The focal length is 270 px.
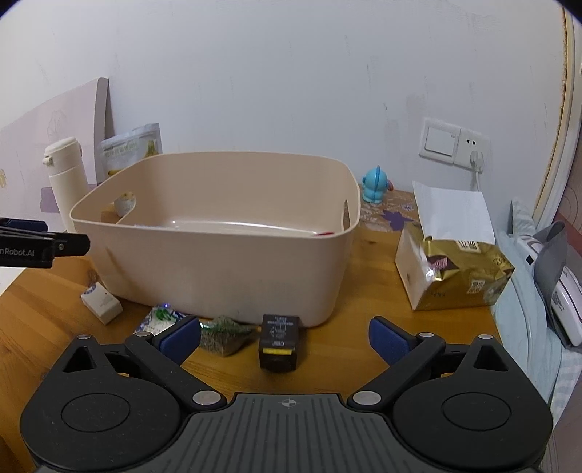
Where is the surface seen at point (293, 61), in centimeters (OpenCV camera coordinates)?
(1.2, -39.7, 45.0)

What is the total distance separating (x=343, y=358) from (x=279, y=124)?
1.602ft

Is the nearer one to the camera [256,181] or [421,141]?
[256,181]

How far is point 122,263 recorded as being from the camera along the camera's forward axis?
224 millimetres

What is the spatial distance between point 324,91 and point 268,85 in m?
0.117

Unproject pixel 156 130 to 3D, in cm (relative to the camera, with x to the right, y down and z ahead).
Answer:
(-24.7, -24.0, 43.2)

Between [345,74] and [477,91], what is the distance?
0.297m

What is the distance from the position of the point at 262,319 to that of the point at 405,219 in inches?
13.44

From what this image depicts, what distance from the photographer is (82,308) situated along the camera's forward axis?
267mm

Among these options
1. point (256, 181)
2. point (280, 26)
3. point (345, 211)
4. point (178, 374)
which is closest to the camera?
point (178, 374)

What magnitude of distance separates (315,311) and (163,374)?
18.8cm

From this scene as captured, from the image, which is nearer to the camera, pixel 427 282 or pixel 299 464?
pixel 299 464

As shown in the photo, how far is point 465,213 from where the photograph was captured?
30.2 centimetres

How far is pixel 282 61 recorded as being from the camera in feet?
1.487

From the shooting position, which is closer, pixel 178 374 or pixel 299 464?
pixel 299 464

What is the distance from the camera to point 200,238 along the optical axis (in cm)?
18.9

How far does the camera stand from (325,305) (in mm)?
241

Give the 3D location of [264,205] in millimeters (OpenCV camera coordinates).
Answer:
(-33, -75, 388)

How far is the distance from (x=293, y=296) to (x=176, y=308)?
4.89 inches

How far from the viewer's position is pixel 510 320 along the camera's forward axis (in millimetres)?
274

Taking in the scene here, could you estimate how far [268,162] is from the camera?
0.353 meters

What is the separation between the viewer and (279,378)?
0.223 metres

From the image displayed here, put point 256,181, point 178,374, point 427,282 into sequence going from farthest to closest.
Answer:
point 256,181, point 427,282, point 178,374
